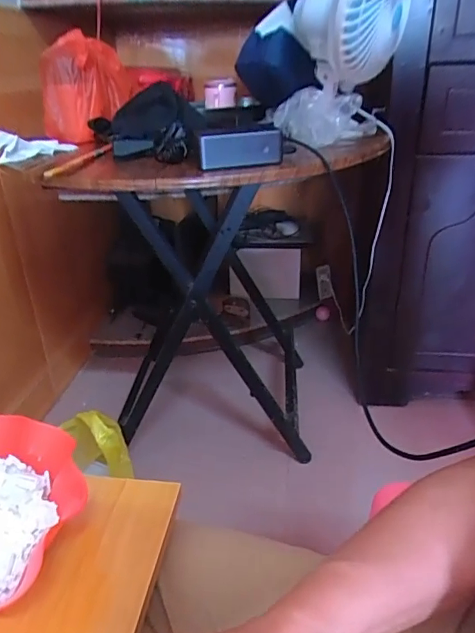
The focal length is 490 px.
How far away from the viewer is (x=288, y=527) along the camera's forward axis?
1.156 m

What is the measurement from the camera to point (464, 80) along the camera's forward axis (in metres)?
0.991

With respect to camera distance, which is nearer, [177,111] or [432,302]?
[177,111]

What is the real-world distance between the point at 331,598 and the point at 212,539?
183 millimetres

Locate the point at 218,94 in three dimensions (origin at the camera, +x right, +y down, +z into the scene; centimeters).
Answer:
(-4.5, -52.4, 114.7)

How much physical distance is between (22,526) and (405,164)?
3.171ft

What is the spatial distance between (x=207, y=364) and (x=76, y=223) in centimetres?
59.0

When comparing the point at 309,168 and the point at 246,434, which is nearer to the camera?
the point at 309,168

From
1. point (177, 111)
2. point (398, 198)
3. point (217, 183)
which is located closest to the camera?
point (217, 183)

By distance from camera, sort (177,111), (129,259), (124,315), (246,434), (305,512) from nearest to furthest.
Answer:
(177,111) < (305,512) < (246,434) < (129,259) < (124,315)

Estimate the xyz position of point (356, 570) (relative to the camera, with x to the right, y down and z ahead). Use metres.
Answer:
(0.077, 0.165, 0.316)

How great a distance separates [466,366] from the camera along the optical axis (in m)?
1.297

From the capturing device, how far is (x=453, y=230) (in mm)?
1124

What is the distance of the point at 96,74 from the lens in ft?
3.228

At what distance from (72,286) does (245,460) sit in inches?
33.82

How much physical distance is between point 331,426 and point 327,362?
0.363 m

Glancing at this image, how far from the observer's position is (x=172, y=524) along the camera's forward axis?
0.462m

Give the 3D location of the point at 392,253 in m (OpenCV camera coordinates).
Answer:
(0.367, -0.150, 1.152)

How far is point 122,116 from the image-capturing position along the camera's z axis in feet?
3.171

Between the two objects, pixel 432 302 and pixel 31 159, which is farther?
pixel 432 302

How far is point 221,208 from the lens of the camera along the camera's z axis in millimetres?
1380

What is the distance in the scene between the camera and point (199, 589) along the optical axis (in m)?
0.427

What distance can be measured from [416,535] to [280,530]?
0.889 meters
